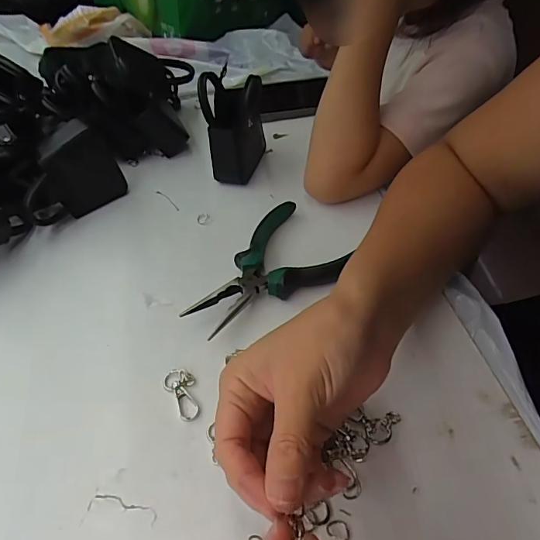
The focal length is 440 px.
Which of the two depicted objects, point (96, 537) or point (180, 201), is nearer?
point (96, 537)

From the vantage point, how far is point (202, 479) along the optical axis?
0.259m

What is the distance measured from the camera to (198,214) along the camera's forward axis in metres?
0.424

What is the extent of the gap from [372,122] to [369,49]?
59 mm

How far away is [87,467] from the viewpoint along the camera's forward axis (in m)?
0.264

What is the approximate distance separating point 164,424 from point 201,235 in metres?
0.184

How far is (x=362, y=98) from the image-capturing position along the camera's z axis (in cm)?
39.0

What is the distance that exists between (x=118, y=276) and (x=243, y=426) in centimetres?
20.6

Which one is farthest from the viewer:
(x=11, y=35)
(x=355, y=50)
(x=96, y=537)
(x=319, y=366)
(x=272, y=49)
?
(x=11, y=35)

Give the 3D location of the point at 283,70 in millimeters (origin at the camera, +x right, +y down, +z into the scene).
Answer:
(19, -274, 613)

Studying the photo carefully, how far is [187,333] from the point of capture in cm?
33.3

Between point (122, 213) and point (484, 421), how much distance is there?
0.359 m

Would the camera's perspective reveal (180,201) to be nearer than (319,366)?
No

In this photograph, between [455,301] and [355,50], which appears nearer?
[455,301]

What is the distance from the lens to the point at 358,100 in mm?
392

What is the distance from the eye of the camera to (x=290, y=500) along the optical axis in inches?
6.82

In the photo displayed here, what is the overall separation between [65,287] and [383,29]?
0.341 metres

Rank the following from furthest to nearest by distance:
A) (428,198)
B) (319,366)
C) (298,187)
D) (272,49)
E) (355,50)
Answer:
(272,49) → (298,187) → (355,50) → (428,198) → (319,366)

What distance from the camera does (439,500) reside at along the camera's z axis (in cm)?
24.6

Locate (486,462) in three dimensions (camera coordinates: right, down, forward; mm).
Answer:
(128, 114, 258)

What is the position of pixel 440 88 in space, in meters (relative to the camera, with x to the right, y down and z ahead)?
(0.152, -0.162, 0.399)

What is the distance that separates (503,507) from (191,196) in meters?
0.357

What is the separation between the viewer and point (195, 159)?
490 millimetres
